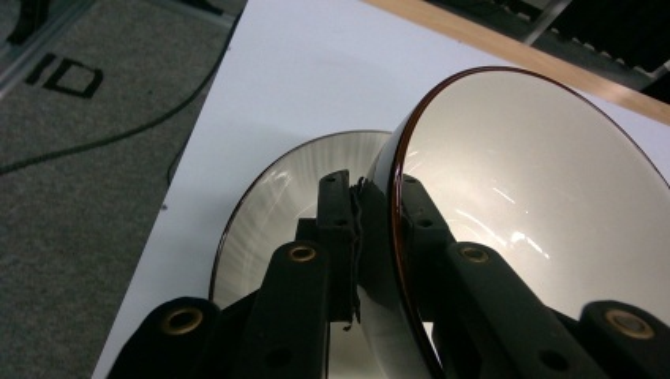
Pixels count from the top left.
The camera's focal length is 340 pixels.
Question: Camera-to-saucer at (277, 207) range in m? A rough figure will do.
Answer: 0.16 m

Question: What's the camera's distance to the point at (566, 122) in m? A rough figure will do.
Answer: 0.16 m

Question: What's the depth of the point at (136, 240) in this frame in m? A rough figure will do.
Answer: 0.75 m

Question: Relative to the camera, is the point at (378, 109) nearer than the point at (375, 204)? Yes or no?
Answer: no

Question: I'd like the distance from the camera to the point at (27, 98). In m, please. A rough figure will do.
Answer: 0.82 m

